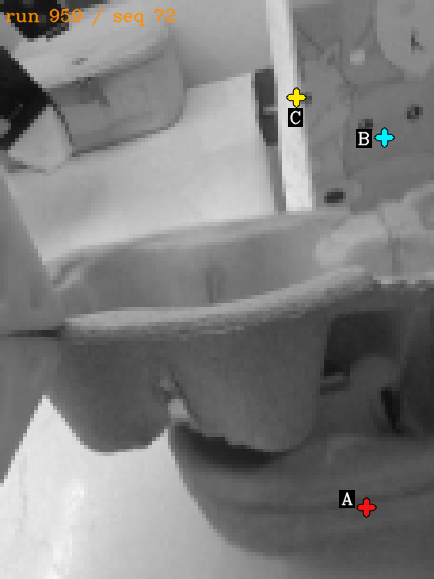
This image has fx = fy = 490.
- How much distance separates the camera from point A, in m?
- approx. 0.136 m
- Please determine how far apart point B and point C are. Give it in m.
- approx. 0.039 m
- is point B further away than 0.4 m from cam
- nope
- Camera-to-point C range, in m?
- approx. 0.190 m
